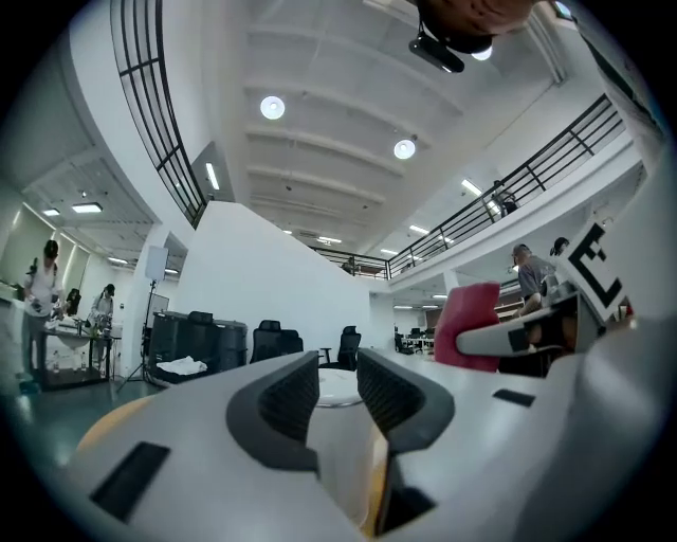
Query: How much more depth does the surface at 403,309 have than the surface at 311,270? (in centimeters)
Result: 394 centimeters
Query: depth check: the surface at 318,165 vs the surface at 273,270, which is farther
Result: the surface at 318,165
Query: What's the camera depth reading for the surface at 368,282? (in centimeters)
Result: 574 centimeters
